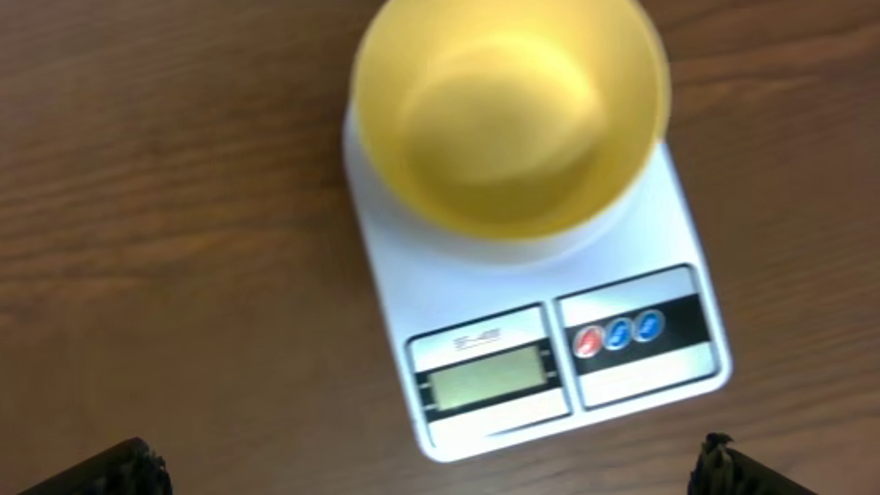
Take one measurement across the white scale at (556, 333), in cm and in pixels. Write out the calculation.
True size ≈ 15.2 cm
Edge pixels: (379, 295), (688, 214)
Apparent size = sqrt((688 - 379)^2 + (295 - 214)^2) = 319 px
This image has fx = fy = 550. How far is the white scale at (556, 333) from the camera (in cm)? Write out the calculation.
Depth = focal length * true size / apparent size = 550 * 15.2 / 319 = 26.2 cm
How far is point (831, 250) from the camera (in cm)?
27.8
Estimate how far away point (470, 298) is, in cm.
26.0
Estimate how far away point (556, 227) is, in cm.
20.7
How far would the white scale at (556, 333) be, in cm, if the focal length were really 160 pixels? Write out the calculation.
Depth = focal length * true size / apparent size = 160 * 15.2 / 319 = 7.6 cm
